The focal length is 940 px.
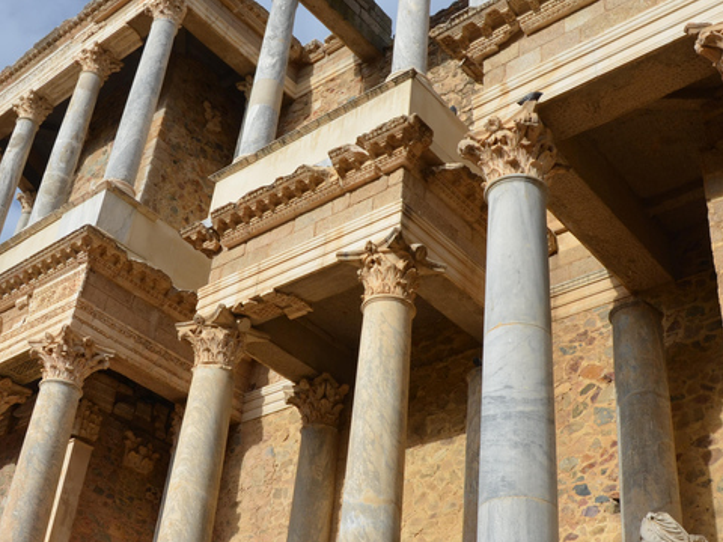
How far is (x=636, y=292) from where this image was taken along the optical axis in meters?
9.96

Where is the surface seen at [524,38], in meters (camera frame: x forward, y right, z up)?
(8.72, 1.50, 2.13)

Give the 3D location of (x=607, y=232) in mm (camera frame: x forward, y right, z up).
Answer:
(9480, 2476, 384)

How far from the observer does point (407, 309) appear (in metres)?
9.16

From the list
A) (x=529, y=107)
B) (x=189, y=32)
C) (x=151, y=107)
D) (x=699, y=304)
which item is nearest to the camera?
(x=529, y=107)

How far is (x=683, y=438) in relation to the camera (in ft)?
30.1

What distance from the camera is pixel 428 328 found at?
12116 millimetres

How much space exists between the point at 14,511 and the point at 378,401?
5333 mm

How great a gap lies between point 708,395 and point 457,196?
10.7ft

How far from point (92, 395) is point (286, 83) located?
7056 mm

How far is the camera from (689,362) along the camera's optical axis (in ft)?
31.4

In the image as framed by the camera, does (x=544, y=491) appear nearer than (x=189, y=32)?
Yes

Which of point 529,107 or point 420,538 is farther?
point 420,538

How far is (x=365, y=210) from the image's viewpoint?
9796 millimetres

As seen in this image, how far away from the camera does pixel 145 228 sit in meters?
13.7

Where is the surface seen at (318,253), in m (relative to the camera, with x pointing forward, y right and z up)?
(10.04, -0.46, 0.18)

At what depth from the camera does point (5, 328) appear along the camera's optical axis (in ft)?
44.6

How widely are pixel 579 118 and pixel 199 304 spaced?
492 cm

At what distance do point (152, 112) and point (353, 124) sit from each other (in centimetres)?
553

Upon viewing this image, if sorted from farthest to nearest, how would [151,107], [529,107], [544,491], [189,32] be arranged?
[189,32] → [151,107] → [529,107] → [544,491]

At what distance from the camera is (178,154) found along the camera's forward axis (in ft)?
56.1

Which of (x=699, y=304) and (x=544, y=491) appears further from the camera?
(x=699, y=304)

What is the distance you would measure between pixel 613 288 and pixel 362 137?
325 centimetres
